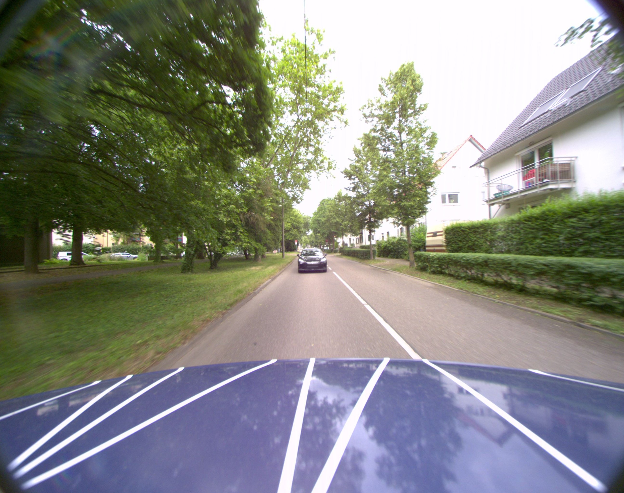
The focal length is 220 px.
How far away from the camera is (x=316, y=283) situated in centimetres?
1001

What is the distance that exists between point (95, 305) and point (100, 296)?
1.50 metres

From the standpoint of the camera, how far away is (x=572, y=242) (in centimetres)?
734

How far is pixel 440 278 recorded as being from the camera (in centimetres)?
912

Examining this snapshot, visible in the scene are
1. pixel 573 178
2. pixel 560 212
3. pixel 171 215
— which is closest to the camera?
pixel 171 215

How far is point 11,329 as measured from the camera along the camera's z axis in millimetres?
4964

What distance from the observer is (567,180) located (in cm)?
964

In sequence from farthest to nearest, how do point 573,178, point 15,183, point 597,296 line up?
point 15,183
point 573,178
point 597,296

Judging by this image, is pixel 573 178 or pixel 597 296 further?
pixel 573 178

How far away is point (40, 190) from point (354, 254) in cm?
2527

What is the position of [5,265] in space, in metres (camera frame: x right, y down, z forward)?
(-26.66, 1.46, 18.96)

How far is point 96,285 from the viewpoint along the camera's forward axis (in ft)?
34.3

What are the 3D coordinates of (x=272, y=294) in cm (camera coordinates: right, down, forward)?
(-151, 167, 801)

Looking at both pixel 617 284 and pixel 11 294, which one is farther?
pixel 11 294

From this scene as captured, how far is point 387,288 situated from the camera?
853 centimetres

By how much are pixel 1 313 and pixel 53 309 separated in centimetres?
117

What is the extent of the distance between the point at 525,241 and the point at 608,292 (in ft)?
19.7

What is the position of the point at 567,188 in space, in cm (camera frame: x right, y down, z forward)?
(1103, -261, 952)

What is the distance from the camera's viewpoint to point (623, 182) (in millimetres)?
8046

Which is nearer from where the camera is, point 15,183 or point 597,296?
point 597,296

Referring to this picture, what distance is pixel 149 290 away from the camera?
9.32 meters

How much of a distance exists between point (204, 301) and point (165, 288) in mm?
3783

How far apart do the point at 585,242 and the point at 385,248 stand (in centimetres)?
1810
